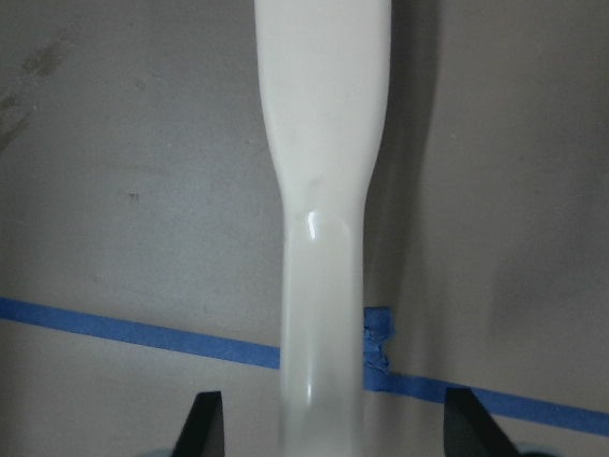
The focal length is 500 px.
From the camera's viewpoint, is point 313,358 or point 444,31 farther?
point 444,31

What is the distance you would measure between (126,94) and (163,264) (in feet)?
0.23

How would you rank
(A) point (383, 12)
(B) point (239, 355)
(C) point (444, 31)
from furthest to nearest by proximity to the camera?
(B) point (239, 355) → (C) point (444, 31) → (A) point (383, 12)

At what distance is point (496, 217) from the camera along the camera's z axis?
19.7 cm

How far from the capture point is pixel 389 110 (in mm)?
193

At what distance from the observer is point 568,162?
0.19m

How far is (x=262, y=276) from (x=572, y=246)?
122 mm

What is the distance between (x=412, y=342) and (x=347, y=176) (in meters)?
0.10

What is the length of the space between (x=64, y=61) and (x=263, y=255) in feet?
0.36

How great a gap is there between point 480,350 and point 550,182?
0.07 metres

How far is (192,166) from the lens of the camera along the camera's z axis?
0.660 feet

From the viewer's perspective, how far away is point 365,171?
14.4 cm

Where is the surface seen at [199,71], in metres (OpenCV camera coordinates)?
(-0.041, -0.061, 0.195)

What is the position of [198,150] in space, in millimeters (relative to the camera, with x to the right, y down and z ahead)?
(-42, -31, 200)

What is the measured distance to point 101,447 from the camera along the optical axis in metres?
0.23

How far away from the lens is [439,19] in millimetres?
186

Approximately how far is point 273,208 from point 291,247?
5.4 centimetres

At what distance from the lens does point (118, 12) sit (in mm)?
193

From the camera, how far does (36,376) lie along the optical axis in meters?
0.22

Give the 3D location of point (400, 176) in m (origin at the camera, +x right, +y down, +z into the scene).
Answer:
(0.037, -0.020, 0.196)

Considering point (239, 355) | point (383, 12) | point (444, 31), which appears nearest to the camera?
point (383, 12)

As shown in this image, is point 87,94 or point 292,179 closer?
point 292,179

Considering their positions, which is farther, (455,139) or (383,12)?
(455,139)
